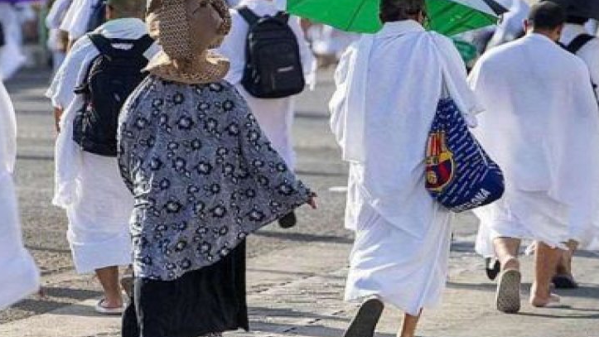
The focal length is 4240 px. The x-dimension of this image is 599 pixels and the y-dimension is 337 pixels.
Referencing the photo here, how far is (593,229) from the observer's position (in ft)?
76.0

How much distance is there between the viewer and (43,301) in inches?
887

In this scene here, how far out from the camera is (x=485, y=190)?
61.4 ft

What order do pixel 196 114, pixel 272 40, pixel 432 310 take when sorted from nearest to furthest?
pixel 196 114 < pixel 432 310 < pixel 272 40

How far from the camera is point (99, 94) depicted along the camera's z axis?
2060 centimetres

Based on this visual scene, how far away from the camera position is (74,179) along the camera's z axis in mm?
21471

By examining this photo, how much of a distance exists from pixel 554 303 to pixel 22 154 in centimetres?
1747

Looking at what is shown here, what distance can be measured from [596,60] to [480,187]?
5.38 m

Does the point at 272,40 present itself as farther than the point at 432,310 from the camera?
Yes

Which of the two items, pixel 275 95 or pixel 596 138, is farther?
pixel 275 95

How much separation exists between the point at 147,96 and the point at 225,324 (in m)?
1.14

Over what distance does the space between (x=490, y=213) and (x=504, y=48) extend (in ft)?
3.10

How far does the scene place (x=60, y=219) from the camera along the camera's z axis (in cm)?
2996

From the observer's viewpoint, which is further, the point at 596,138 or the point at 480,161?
the point at 596,138

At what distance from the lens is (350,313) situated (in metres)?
22.0

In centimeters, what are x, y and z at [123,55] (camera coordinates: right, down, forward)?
(-86, -55, 2069)

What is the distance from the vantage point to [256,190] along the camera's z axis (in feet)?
60.9

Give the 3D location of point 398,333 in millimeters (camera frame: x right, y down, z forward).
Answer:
(479, 801, 20618)

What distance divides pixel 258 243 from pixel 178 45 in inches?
390

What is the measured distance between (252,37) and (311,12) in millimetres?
6601

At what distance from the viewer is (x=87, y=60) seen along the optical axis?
21018mm

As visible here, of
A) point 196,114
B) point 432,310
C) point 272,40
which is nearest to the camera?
point 196,114

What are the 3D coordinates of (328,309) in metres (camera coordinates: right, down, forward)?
(0.15, 0.74, 22.19)
